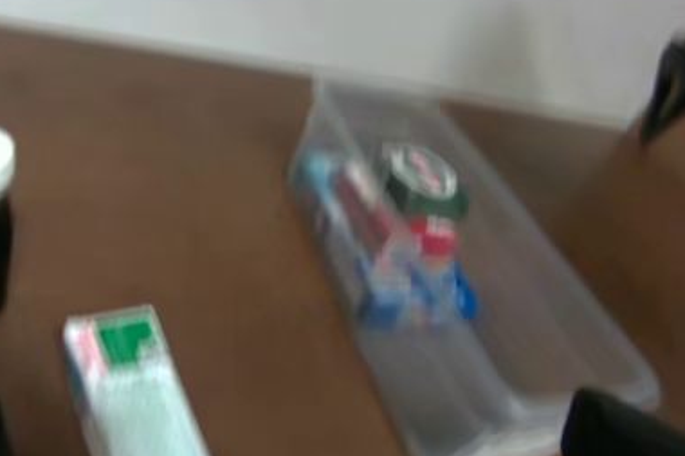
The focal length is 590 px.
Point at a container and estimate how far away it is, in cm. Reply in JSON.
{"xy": [480, 373], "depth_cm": 30.2}
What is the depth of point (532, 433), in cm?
31.0
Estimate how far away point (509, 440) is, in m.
0.32
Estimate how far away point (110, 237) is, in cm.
42.1
